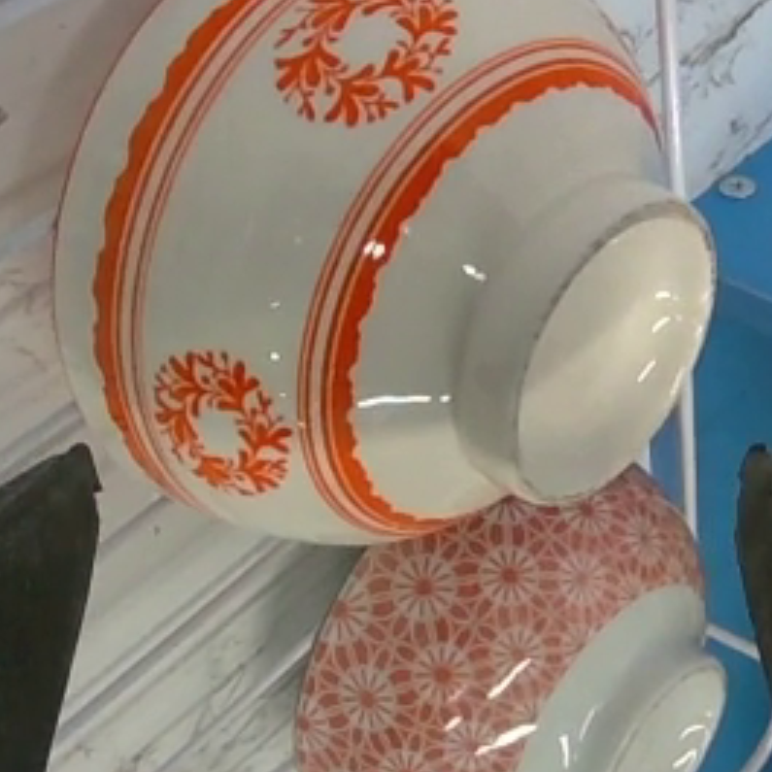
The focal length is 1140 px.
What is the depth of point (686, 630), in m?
0.251
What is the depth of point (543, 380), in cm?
15.9
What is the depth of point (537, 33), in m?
0.159
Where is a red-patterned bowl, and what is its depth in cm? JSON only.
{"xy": [511, 691], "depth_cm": 22.9}
